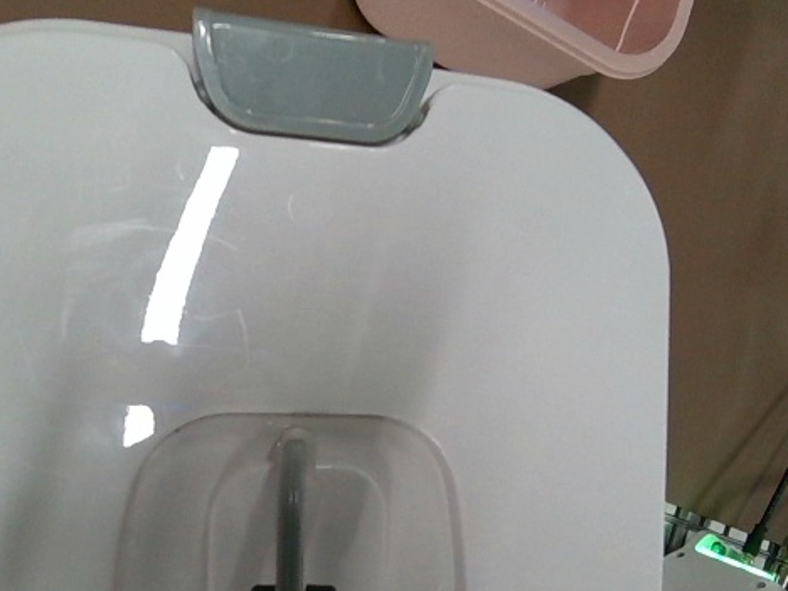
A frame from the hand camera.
Work out how long the grey clip is. I need it in millimeters. Just the number.
56

Tell me how far into the scene the grey clip sits, measured from the camera. I need it in millimeters. Just the number.
160

